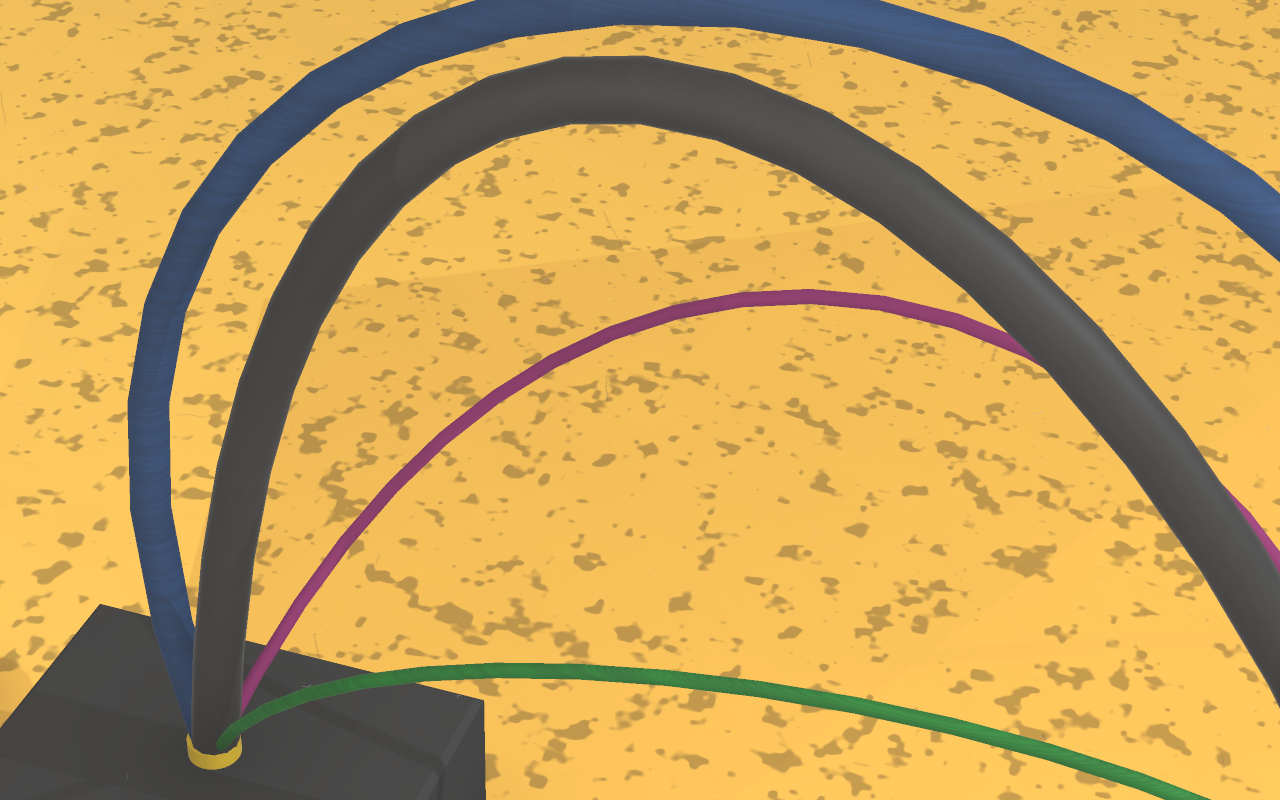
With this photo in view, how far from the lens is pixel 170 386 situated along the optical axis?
0.608 meters

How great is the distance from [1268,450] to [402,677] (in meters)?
0.435

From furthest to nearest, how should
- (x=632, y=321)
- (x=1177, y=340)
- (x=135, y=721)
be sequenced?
(x=1177, y=340) → (x=135, y=721) → (x=632, y=321)

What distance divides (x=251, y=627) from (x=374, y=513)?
0.138m

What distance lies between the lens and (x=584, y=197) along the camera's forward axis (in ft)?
3.306

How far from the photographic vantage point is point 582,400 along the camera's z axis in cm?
89.0

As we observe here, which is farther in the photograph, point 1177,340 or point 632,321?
point 1177,340

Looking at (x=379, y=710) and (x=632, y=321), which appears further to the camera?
(x=379, y=710)

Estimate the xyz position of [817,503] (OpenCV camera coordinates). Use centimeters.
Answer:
(6.2, 3.6, 84.3)

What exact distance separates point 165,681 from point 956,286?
0.399 metres

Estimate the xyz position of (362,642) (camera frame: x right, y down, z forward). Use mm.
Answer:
(-89, 78, 778)

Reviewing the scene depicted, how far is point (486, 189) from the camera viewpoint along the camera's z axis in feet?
3.317

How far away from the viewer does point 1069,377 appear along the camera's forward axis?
1.494 ft

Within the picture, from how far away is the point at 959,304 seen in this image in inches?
37.34

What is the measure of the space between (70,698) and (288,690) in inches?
2.37

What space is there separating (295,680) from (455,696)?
0.046 meters

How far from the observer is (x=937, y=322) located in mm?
574

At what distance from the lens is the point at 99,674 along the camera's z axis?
0.683 m

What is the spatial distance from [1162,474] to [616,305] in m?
0.494

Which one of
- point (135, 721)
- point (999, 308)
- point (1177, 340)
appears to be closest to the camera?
point (999, 308)

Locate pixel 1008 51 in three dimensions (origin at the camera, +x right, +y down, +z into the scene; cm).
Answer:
(7.5, -7.1, 49.2)

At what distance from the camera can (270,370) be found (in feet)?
1.818

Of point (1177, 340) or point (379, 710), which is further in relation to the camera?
point (1177, 340)
